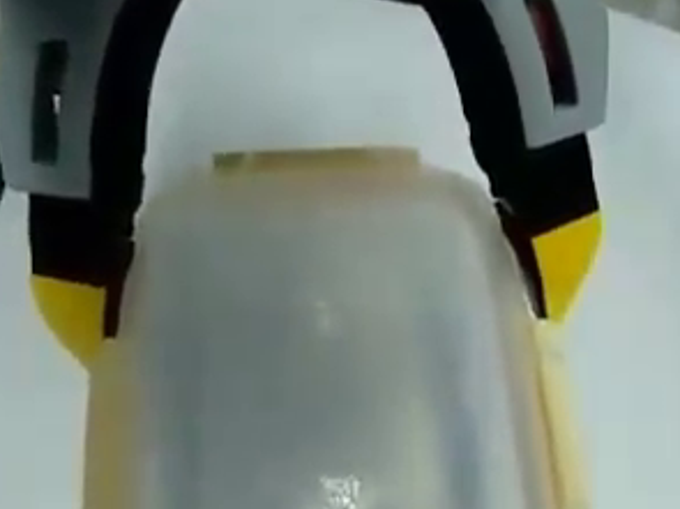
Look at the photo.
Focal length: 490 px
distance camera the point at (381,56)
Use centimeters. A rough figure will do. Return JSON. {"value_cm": 31}
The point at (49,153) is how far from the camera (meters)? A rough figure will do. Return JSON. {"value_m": 0.09}
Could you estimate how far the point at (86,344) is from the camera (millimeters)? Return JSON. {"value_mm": 125}
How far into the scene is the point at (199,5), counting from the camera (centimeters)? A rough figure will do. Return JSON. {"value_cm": 35}
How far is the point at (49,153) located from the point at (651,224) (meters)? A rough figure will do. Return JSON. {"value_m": 0.28}
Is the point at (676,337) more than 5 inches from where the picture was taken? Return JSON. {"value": true}
